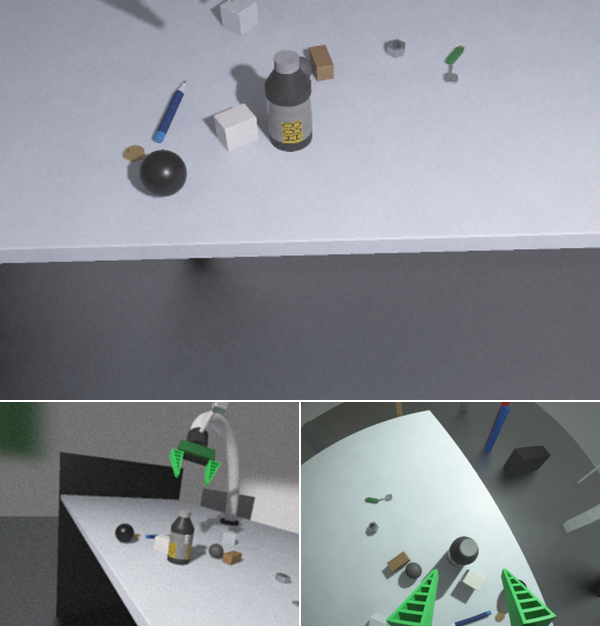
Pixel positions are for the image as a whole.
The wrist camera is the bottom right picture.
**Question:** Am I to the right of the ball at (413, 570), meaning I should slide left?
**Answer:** Yes.

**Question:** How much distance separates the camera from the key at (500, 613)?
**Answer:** Around 12.9 in.

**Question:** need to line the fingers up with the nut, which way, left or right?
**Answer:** Left.

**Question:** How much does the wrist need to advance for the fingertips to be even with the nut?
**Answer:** Around 7.1 in.

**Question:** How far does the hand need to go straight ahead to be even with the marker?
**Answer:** Around 2.2 in.

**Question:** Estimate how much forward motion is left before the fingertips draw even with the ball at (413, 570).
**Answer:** Around 4.1 in.

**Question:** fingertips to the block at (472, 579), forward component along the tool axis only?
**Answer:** Around 4.3 in.

